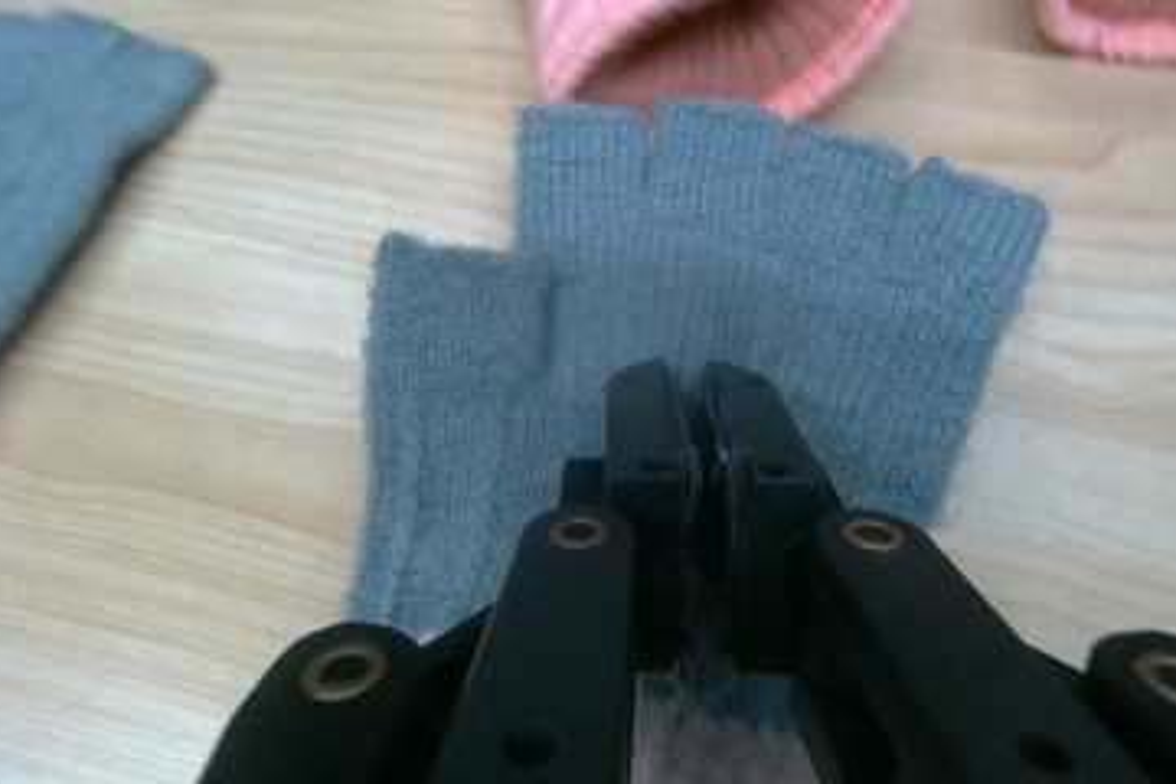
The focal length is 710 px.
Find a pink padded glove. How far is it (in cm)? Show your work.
Pixel: (769, 53)
Edges: (540, 58), (870, 58)
Apparent size = 870 − 540 = 330 px
Actual size ≈ 7.7 cm
Depth = focal length × actual size / apparent size = 710 × 7.7 / 330 = 16.6 cm
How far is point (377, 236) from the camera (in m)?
0.176
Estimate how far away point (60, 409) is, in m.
0.161
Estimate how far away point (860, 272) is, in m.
0.136
